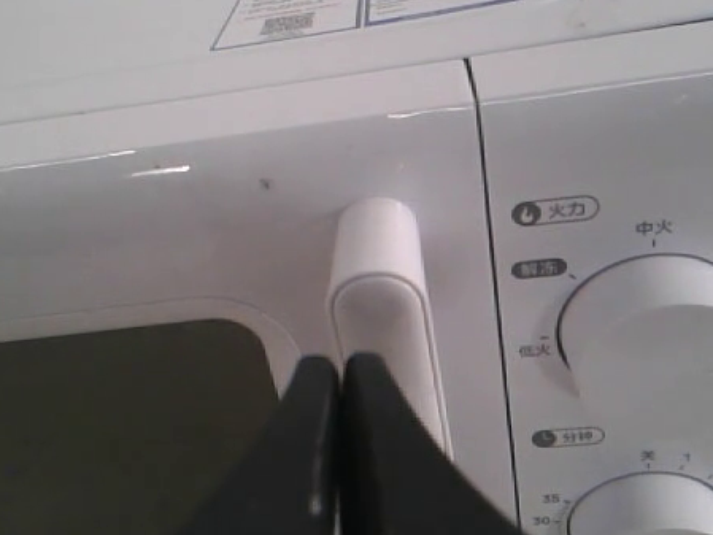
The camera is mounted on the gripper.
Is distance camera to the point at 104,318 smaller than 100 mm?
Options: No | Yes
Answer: No
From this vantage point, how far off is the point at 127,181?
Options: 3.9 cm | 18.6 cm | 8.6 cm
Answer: 18.6 cm
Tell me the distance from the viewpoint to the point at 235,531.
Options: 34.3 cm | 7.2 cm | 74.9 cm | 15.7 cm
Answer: 7.2 cm
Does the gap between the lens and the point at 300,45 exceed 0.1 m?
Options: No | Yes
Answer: Yes
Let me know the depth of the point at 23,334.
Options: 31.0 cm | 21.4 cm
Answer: 21.4 cm
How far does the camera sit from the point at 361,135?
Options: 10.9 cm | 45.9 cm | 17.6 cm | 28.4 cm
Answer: 17.6 cm
